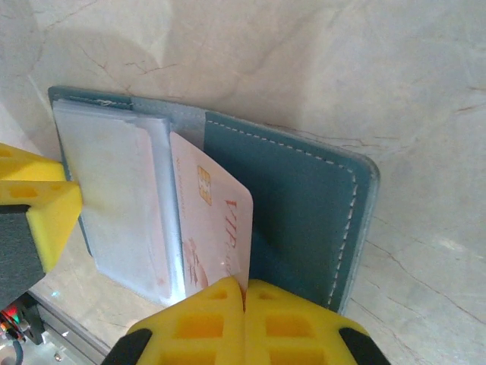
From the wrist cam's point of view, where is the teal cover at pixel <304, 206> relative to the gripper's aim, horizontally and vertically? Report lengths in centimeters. right: 1.9, up: 2.4
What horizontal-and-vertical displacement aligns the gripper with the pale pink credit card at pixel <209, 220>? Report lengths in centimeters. left: 1.2, up: 1.5
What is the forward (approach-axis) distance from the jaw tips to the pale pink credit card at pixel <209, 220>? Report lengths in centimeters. 1.9
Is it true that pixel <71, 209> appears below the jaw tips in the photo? no
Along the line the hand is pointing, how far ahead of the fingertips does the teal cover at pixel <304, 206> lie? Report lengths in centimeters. 1.4
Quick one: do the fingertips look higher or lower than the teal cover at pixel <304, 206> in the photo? lower
